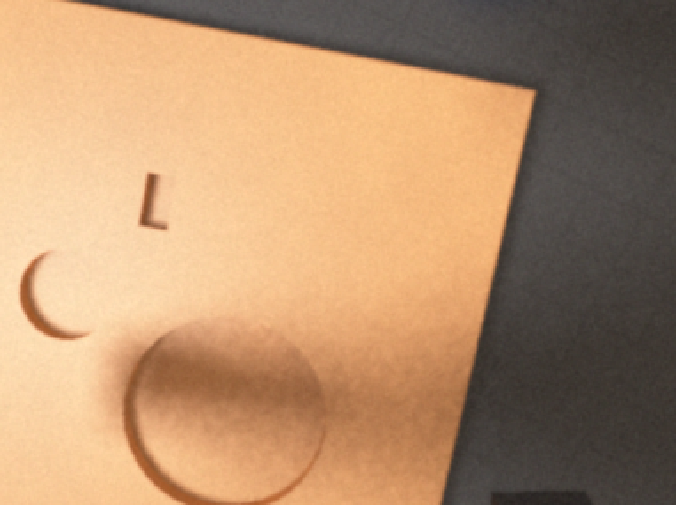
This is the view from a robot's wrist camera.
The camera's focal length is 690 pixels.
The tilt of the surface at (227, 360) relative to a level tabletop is 0 deg.
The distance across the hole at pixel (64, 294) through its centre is 2 centimetres.
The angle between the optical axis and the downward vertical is 7 deg.
